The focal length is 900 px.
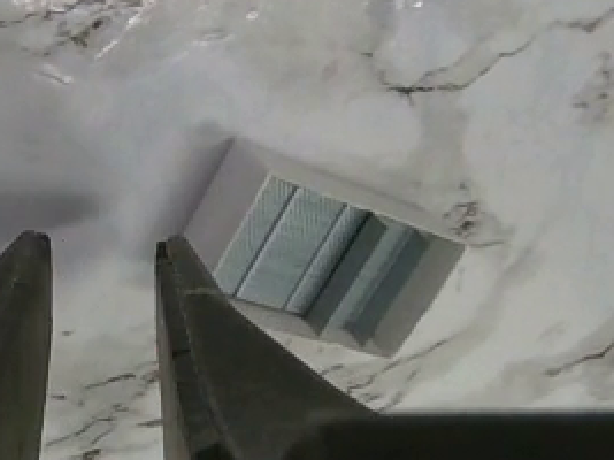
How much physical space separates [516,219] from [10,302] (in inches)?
5.35

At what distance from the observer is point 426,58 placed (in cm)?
17.9

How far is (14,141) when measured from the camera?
145 mm

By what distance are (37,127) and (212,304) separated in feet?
0.179

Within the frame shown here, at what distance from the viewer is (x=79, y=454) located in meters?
0.188

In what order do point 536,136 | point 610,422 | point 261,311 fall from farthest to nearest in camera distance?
point 536,136, point 261,311, point 610,422

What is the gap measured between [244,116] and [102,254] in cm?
3.7

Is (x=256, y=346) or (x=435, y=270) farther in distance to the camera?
(x=435, y=270)

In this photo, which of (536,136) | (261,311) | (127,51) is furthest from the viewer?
(536,136)

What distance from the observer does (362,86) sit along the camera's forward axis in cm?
17.5

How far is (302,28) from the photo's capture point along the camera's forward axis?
0.161 meters

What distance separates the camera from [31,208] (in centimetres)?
15.3

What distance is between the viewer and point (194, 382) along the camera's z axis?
3.47 inches

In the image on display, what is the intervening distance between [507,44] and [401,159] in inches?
1.21

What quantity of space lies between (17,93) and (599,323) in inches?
6.67

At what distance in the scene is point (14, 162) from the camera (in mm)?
147

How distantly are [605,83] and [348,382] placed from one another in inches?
3.44

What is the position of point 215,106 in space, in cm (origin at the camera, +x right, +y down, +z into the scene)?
(-1.6, -2.2, 16.1)

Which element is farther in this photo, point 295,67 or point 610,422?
point 295,67

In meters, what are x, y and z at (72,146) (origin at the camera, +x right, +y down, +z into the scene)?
(-0.040, -0.014, 0.151)

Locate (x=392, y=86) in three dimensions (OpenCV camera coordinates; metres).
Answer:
(0.016, -0.028, 0.178)

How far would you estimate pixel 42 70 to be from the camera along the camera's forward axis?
14.1 cm

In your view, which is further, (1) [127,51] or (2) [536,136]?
(2) [536,136]
